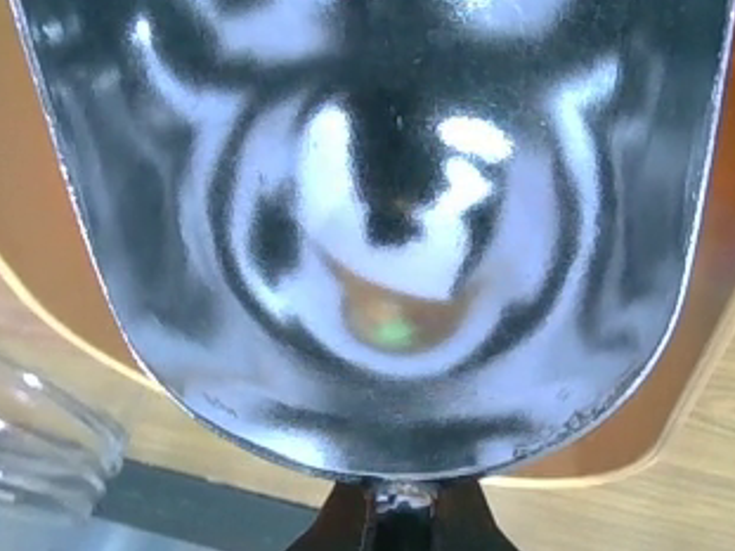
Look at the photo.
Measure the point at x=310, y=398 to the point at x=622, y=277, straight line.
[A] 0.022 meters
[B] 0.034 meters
B

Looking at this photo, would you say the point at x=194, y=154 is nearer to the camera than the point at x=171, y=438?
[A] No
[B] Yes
B

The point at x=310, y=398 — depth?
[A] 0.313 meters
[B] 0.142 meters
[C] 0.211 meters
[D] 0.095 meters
D

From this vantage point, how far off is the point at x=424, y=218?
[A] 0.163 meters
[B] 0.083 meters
B

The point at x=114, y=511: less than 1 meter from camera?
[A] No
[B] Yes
B

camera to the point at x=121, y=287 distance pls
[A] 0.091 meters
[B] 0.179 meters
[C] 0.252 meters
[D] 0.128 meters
A

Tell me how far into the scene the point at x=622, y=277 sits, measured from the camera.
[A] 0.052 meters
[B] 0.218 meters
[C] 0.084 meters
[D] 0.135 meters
C

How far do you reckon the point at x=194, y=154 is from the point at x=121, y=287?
0.017 meters

